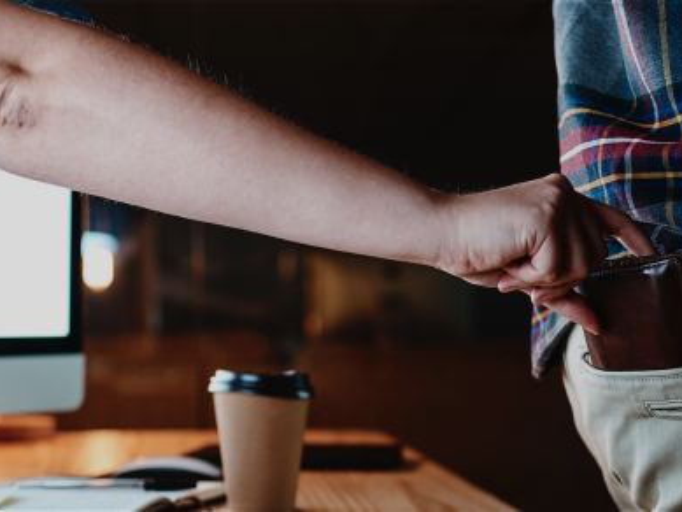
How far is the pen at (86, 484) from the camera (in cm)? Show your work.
Edges: (14, 483), (143, 483)
True size across the line of sight ≈ 12.2 cm
Apparent size = 143 − 14 = 129 px
Focal length ≈ 980 px
Depth = focal length × true size / apparent size = 980 × 12.2 / 129 = 92.7 cm
